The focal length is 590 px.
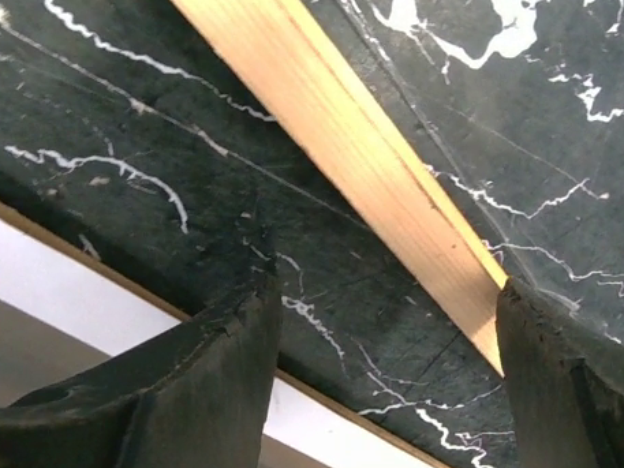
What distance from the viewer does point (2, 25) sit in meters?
0.12

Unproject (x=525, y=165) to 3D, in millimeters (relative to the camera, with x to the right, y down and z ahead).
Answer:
(59, -19, 156)

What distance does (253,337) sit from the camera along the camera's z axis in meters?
0.12

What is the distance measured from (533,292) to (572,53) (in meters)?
0.07

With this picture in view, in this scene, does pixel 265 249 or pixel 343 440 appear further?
pixel 343 440

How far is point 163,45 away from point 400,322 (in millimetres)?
96

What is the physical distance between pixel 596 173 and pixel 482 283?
0.05 m

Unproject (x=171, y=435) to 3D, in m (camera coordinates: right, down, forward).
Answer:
(-0.018, 0.026, 0.081)

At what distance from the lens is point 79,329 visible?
145 mm

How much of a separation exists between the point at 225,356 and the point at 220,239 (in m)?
0.05

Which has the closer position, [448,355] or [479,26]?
[479,26]

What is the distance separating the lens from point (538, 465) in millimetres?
102

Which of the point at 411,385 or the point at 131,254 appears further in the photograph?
the point at 411,385

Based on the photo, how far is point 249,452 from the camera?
121 mm

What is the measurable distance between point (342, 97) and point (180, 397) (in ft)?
0.23

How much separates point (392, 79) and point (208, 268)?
0.06 m

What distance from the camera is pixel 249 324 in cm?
11.9

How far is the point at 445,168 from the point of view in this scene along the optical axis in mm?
151

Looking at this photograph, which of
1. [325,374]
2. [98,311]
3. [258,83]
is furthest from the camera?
[325,374]

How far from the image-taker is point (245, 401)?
0.12 m

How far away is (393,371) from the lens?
0.18 metres

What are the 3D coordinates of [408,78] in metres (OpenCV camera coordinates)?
(0.024, -0.038, 0.140)

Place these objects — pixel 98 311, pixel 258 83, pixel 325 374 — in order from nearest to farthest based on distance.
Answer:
pixel 258 83
pixel 98 311
pixel 325 374
